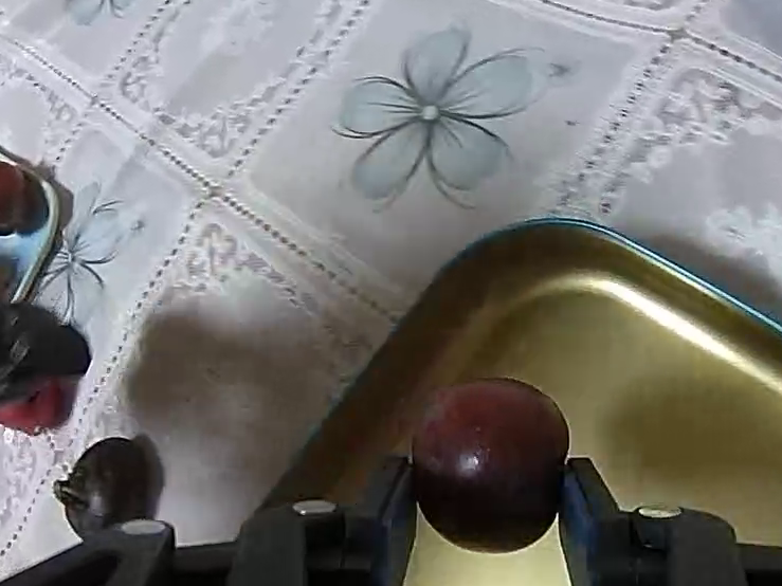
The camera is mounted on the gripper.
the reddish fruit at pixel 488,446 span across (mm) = 25
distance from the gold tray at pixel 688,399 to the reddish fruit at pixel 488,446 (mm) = 101
